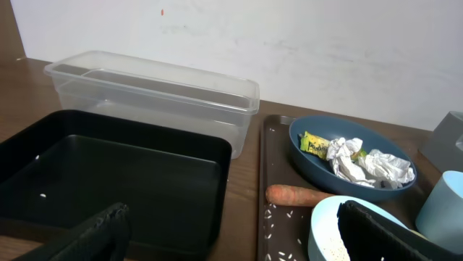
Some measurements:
claw tip to the yellow snack wrapper distance: 14.5 in.
gripper tip distance to the dark blue bowl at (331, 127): 16.9 in.
